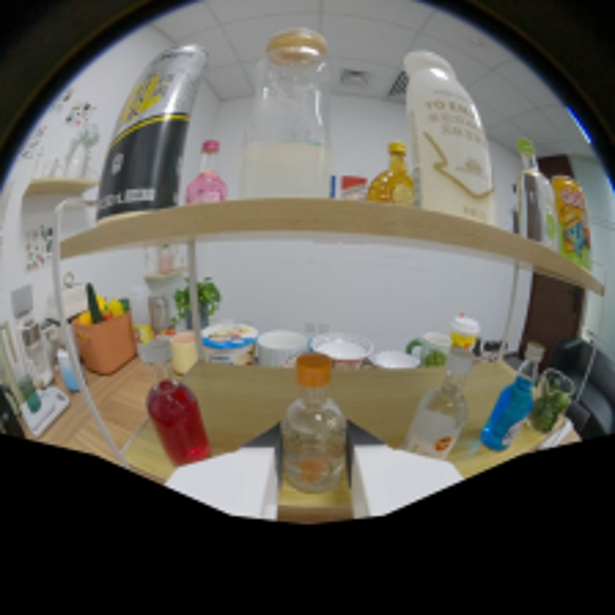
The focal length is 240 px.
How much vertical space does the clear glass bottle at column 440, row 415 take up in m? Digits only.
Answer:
0.097
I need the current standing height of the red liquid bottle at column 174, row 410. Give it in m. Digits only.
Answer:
0.088
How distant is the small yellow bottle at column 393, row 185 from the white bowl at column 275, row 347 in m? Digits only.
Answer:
0.462
